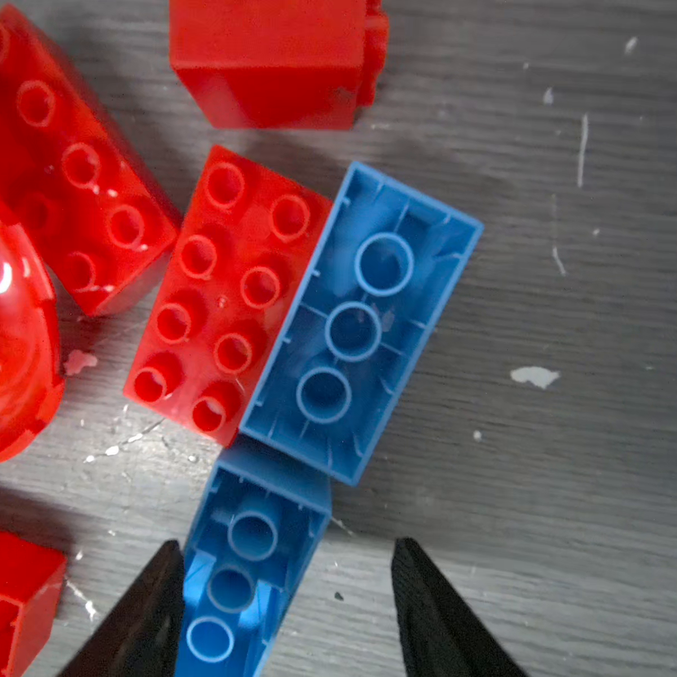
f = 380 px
If air were blown at the red brick near (x=223, y=294) from the outside inward toward the photo's middle, which way would the red brick near (x=223, y=294) be pushed, left or right?

Right.

Would the red brick near (x=223, y=294) have a bigger row number than the upturned blue brick near (x=244, y=587) in an image array where row 0 is the top?

No.

